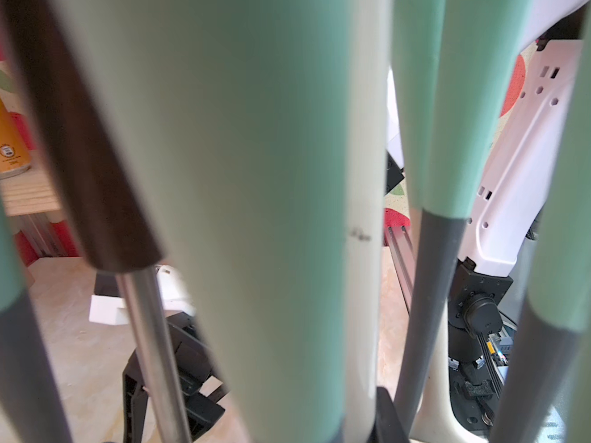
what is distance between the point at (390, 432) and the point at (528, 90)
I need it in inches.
I get 10.1 inches.

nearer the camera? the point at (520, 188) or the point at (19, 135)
It's the point at (520, 188).

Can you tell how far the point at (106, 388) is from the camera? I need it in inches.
About 15.7 inches from the camera.

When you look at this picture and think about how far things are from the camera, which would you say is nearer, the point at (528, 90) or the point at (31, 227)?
The point at (528, 90) is in front.

